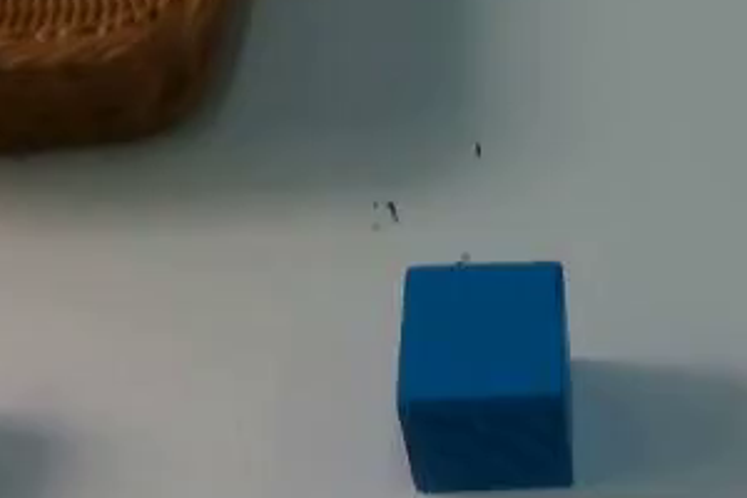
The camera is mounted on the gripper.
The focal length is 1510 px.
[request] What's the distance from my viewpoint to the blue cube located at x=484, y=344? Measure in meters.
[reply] Somewhere near 0.441 meters.
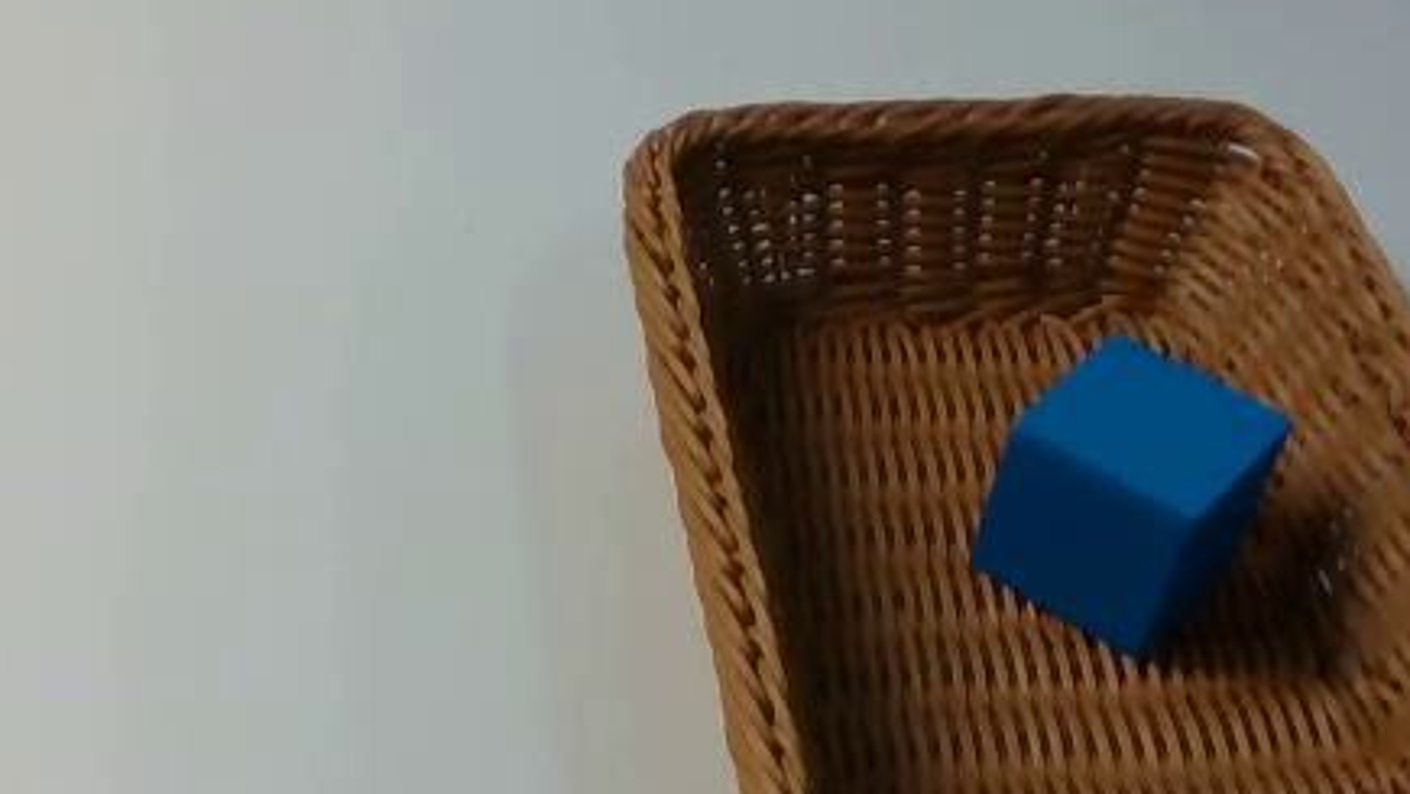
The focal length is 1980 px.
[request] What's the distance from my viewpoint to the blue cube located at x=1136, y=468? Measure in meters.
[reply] Somewhere near 0.484 meters.
